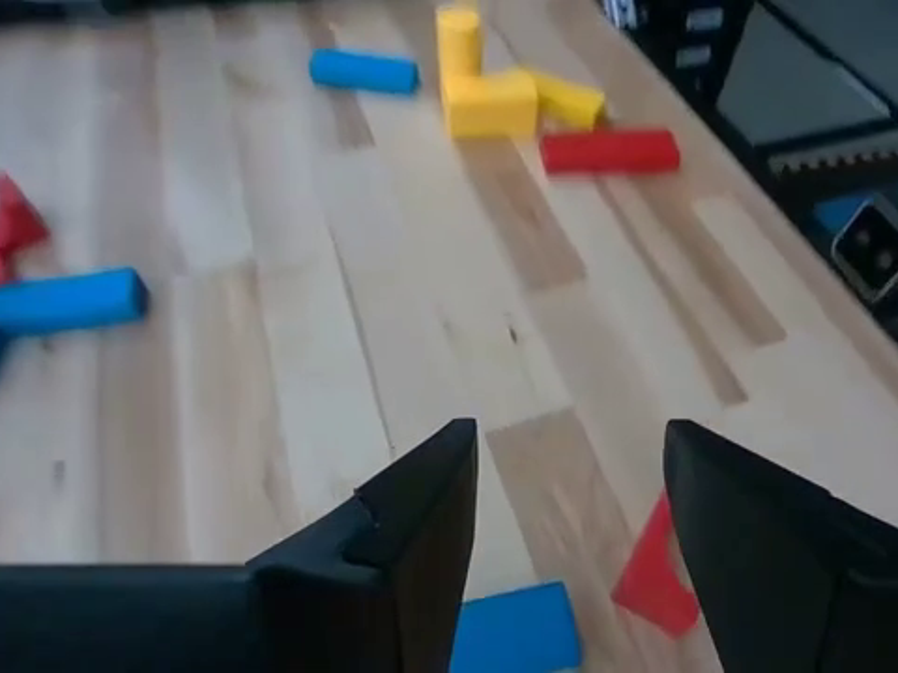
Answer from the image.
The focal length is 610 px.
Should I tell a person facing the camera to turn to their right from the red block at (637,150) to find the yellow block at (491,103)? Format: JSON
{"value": "yes"}

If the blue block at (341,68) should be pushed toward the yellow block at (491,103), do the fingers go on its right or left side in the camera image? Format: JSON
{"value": "left"}

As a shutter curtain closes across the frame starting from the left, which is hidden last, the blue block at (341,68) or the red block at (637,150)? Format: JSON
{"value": "the red block"}

